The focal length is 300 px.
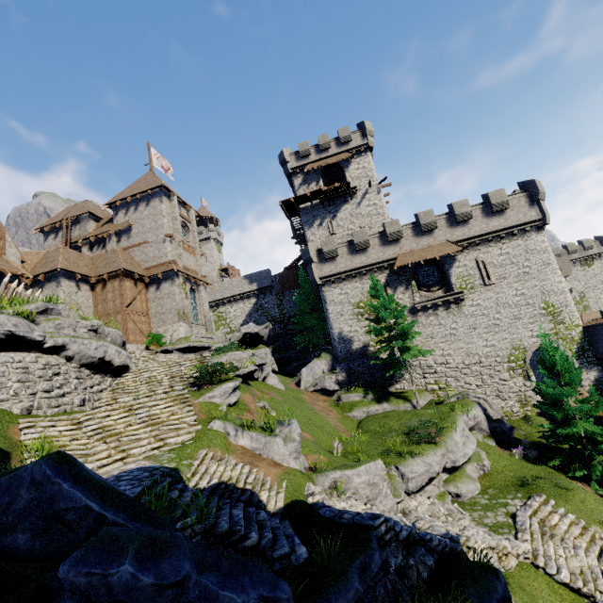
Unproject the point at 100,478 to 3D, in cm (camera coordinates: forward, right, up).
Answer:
(514, -343, -301)

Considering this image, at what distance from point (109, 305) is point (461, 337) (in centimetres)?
3005

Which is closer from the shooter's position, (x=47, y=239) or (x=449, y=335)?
(x=449, y=335)

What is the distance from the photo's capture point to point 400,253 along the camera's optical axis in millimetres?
27328

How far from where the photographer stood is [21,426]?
998 centimetres

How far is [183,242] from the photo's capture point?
31.8 meters

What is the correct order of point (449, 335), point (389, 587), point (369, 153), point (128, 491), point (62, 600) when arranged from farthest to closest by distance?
point (369, 153) → point (449, 335) → point (389, 587) → point (128, 491) → point (62, 600)

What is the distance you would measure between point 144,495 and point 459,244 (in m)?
27.9

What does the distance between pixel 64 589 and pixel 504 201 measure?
106 feet

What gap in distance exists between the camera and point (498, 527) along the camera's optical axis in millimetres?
11977

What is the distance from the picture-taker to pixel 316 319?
1405 inches

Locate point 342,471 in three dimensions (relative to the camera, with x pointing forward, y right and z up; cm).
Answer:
(1153, 157, -650)

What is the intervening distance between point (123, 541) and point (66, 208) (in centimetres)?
4195

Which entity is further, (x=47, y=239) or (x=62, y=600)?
(x=47, y=239)

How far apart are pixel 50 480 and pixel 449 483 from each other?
16.3 m

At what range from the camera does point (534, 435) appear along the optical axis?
20031mm

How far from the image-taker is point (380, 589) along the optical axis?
6.72 metres

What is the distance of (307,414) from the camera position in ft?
64.2

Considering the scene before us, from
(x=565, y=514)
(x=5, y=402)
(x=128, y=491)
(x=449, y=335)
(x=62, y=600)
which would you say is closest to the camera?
(x=62, y=600)

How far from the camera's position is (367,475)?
38.7 ft

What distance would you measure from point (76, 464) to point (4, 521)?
1069 millimetres

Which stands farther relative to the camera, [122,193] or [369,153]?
[369,153]

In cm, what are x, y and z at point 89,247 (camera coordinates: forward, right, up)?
(3111, -2192, 559)
